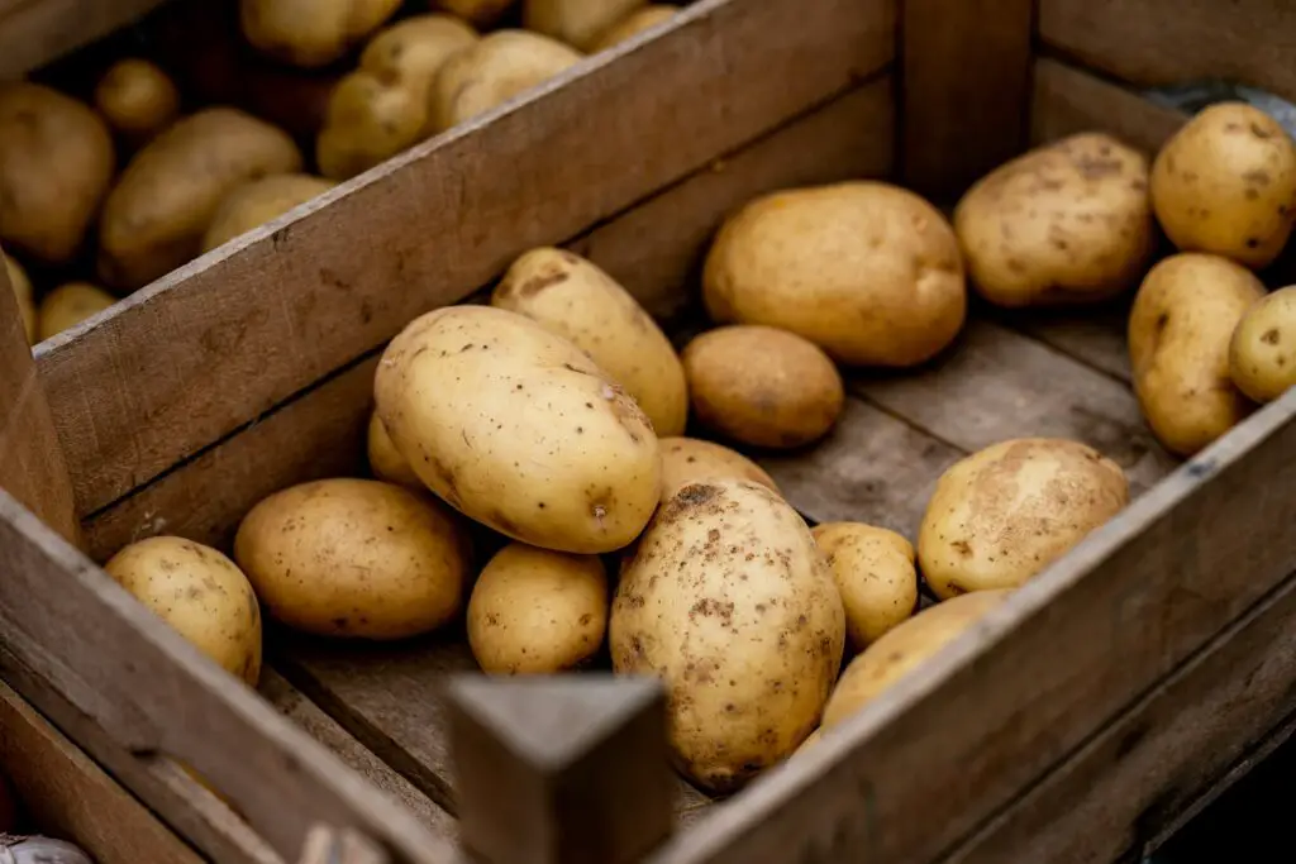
How much does the small potato located at (843, 272) measure along its longest side? Tell me briefly.
Estimated 10.2 centimeters.

Looking at the small potato located at (843, 272), how wide is it? Tell me briefly.
Something like 6.9 centimeters.

What's the minimum gripper opening that fits around the dirty potato located at (732, 629)? Tell me briefly.
7.7 centimeters or so.

Let me know the depth of the dirty potato located at (732, 629). Tell me briefly.
87.4 centimeters.

